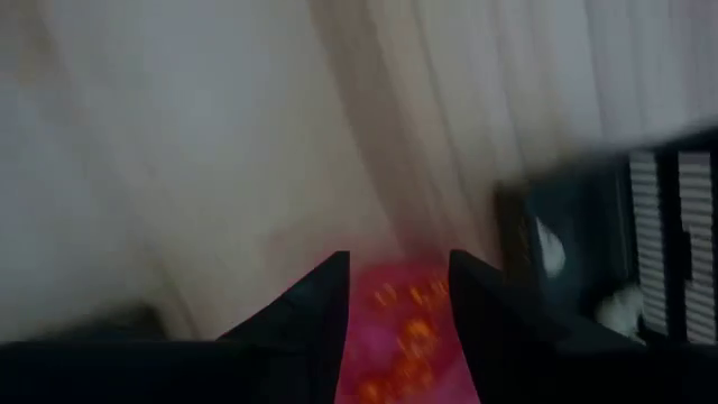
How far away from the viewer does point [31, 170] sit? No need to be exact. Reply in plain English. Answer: The camera sees point [31, 170] at a depth of 161 mm.
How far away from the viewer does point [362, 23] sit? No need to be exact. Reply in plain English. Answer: The camera sees point [362, 23] at a depth of 177 mm.
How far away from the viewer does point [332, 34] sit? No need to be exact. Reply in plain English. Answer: The camera sees point [332, 34] at a depth of 176 mm.
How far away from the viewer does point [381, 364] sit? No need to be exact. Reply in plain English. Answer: The camera sees point [381, 364] at a depth of 211 mm.
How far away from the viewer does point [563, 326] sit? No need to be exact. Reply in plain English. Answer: The camera sees point [563, 326] at a depth of 63 mm.
